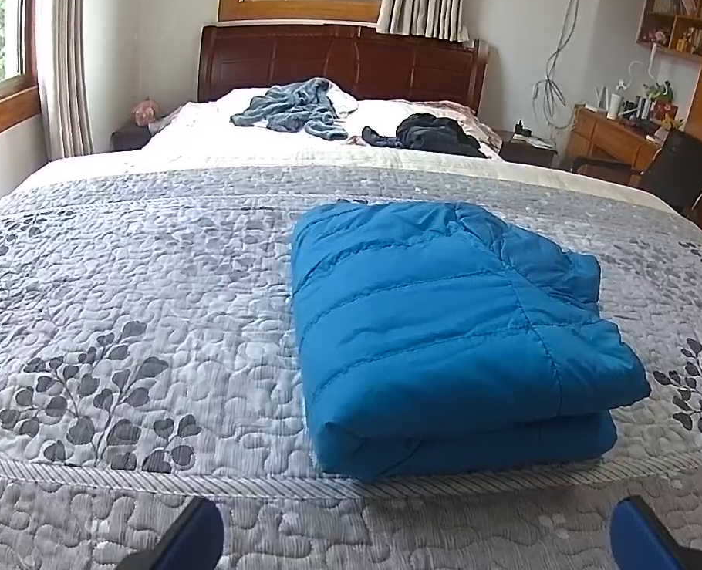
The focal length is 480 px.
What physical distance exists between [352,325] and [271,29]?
9.506 feet

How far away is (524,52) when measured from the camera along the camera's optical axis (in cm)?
277.1

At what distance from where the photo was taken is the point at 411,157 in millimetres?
933

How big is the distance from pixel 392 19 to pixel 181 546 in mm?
3049

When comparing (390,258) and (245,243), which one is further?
(245,243)

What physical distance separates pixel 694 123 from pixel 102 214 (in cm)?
234.1

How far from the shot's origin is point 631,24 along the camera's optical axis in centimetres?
256.6

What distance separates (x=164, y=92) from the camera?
2.830 metres

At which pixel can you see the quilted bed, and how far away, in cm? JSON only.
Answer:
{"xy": [106, 345], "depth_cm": 39.2}

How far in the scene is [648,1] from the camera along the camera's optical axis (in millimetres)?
2444

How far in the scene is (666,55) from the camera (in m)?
2.470

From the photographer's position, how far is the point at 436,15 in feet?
8.485

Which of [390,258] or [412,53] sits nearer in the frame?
[390,258]

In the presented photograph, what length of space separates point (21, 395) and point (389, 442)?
0.317 metres

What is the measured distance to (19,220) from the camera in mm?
622

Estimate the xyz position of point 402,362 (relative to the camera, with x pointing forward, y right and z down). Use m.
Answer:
(0.273, 0.030, 0.045)

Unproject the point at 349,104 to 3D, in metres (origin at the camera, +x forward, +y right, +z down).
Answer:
(2.614, -0.035, -1.046)

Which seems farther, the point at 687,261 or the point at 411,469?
the point at 687,261

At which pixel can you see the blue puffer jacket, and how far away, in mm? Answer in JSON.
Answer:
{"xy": [453, 338], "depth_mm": 288}
